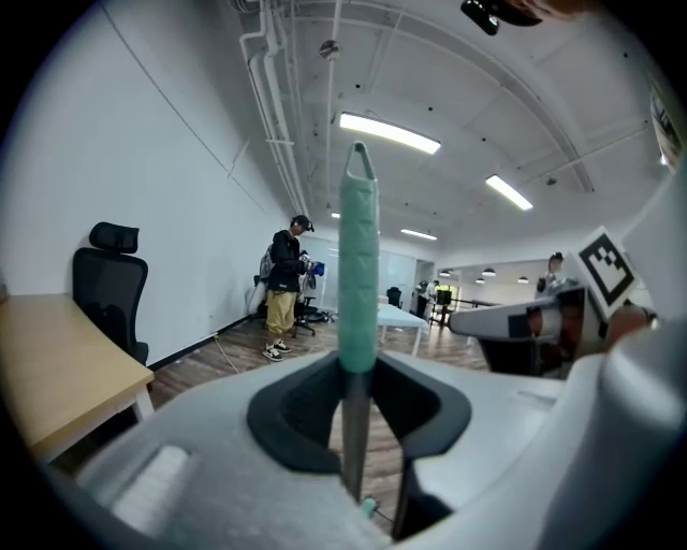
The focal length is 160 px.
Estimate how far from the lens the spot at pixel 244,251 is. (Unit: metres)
2.333 metres, roughly.
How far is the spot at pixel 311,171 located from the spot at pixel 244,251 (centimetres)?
About 234.2 centimetres apart.
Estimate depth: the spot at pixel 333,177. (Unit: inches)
The depth is 145.2 inches.
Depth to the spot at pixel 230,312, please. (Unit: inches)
I'd estimate 83.0 inches.
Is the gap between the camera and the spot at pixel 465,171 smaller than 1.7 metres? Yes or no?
No.
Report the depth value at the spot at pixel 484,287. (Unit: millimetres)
Looks like 4477 millimetres.
